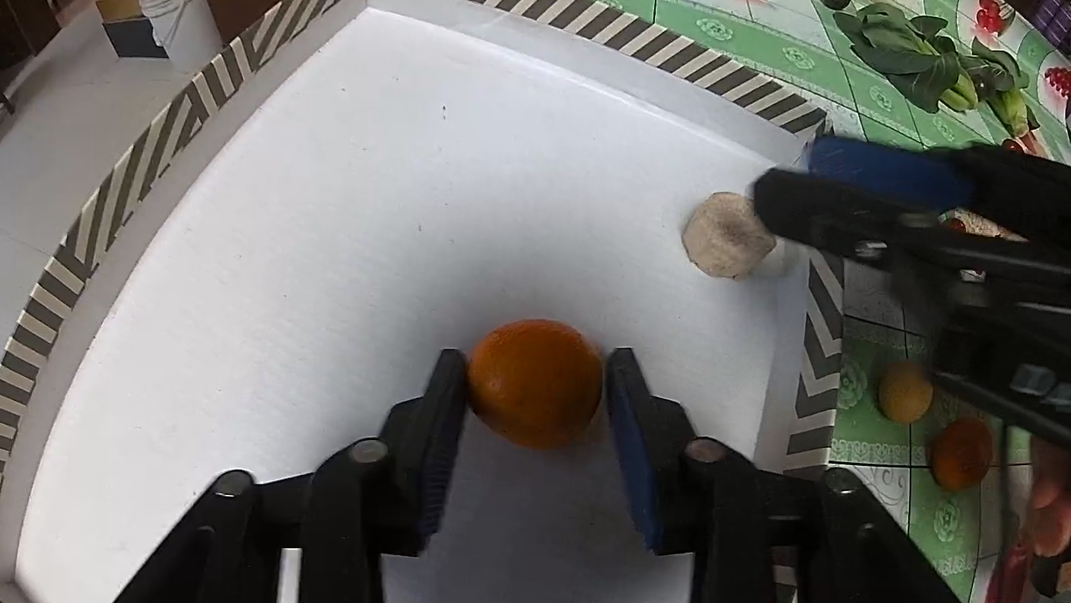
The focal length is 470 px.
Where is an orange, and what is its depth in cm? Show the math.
Location: (535, 374)
Opposite edges: (470, 386), (600, 381)
Span in the image = sqrt((600 - 470)^2 + (386 - 381)^2) = 130 px
Physical span: about 3.1 cm
Distance = focal length * physical span / span in the image = 470 * 3.1 / 130 = 11.2 cm
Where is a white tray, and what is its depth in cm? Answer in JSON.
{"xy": [425, 168], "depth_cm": 16.3}
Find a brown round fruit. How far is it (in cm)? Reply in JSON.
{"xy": [907, 392], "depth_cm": 12.5}
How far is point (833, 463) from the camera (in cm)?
12.7
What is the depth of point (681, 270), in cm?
15.7
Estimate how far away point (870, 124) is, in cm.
22.5
